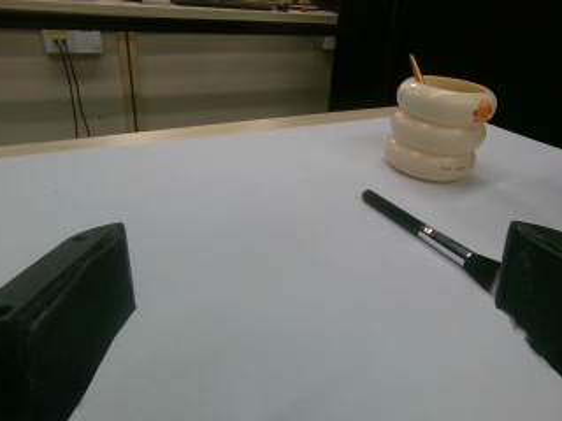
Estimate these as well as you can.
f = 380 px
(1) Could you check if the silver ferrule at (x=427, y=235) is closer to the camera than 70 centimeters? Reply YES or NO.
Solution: YES.
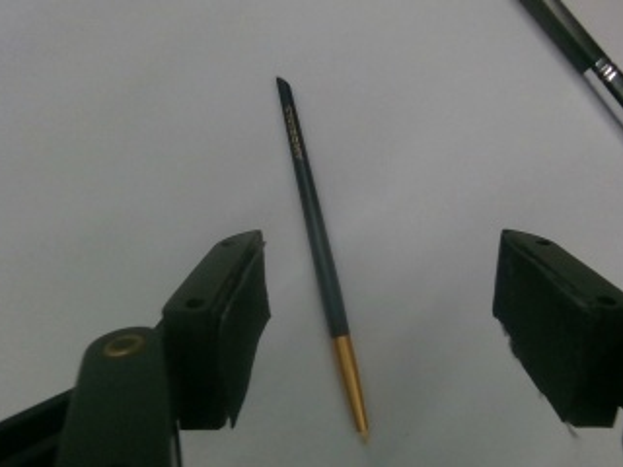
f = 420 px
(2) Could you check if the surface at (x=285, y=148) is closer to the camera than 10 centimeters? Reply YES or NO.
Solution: NO.
